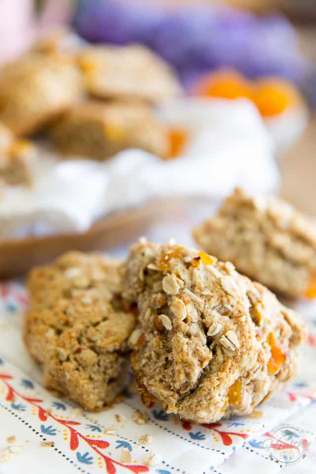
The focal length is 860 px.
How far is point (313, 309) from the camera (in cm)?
41.3
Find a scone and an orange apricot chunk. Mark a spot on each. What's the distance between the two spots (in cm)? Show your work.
Scone: at (206, 334), depth: about 31.9 cm
Orange apricot chunk: at (223, 85), depth: about 66.0 cm
Offset across the image: about 15.5 cm
Depth offset = 66.0 - 31.9 = 34.1 cm
Straight-line distance = sqrt(offset across the image^2 + depth offset^2) = sqrt(15.5^2 + 34.1^2) = 37.5 cm
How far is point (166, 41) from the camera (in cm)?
86.0
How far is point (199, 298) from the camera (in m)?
0.322
